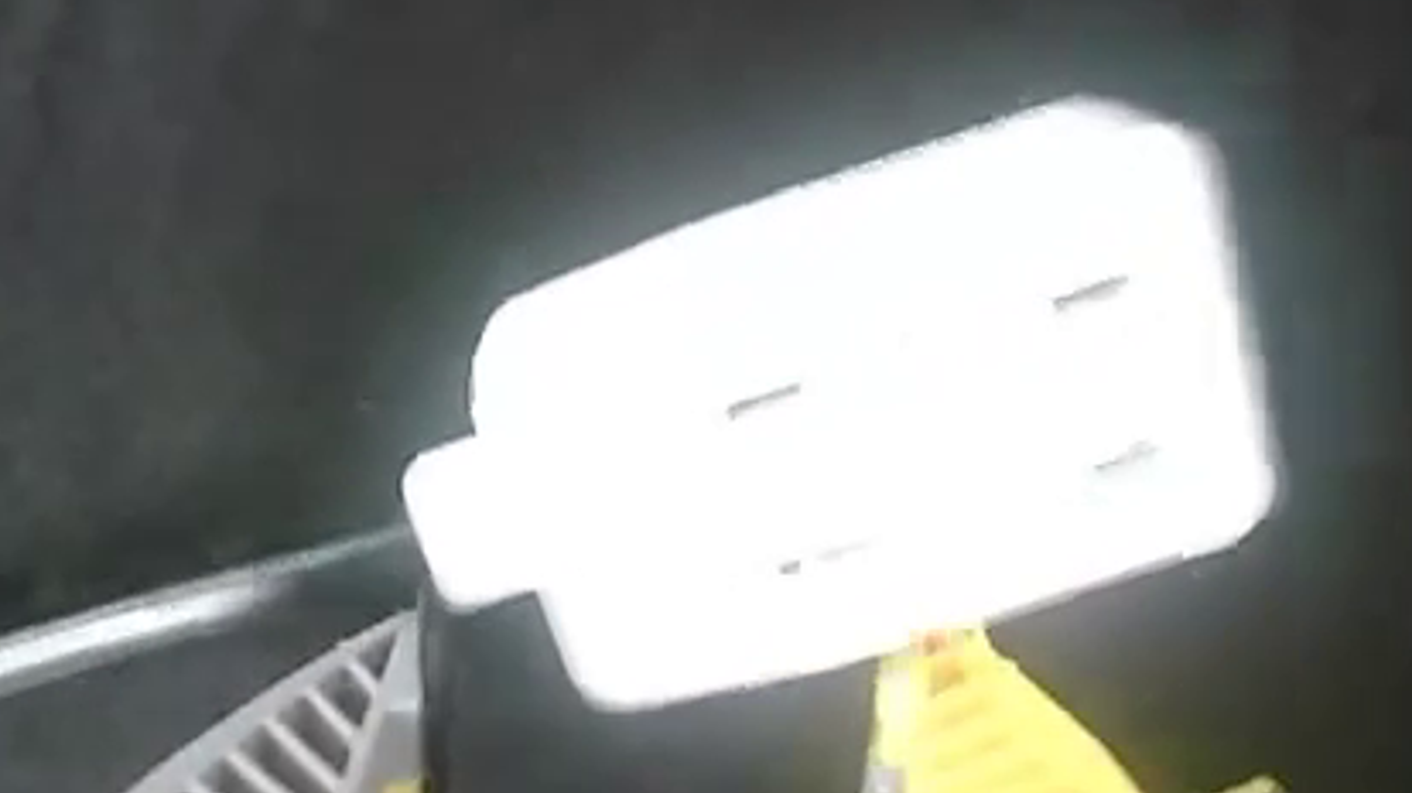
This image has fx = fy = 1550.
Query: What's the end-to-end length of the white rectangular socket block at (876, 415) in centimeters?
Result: 5.8 centimetres
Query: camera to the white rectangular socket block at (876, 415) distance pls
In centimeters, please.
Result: 10.2 centimetres
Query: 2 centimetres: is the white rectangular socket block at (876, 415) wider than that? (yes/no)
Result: yes
